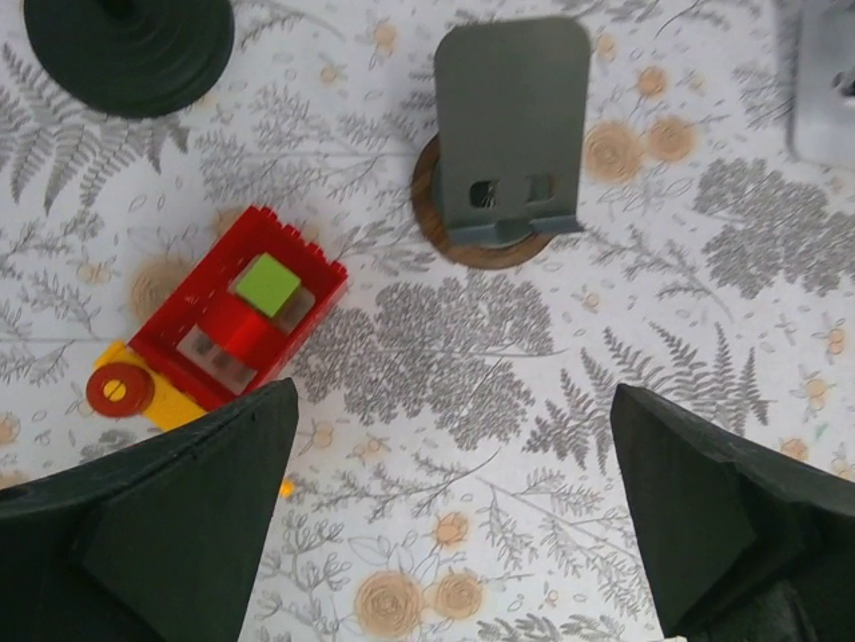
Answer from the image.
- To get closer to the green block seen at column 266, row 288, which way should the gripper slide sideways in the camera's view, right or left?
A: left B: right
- A
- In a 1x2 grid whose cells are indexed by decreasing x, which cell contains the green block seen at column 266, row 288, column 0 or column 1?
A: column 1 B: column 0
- A
